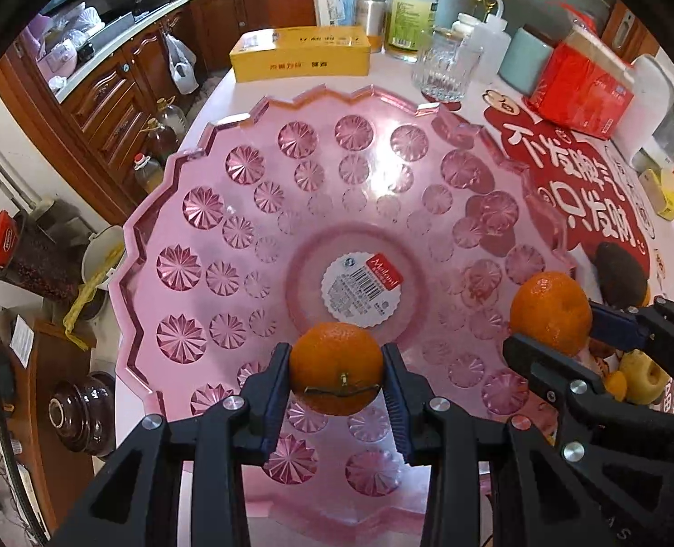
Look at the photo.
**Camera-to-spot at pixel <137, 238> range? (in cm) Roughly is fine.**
13

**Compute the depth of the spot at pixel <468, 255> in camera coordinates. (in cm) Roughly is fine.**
18

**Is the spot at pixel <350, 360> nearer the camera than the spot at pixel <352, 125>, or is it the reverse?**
spot at pixel <350, 360>

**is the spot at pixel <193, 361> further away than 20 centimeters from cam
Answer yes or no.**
No

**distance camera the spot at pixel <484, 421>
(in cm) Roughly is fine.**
7

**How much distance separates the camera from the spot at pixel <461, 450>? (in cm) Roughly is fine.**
6

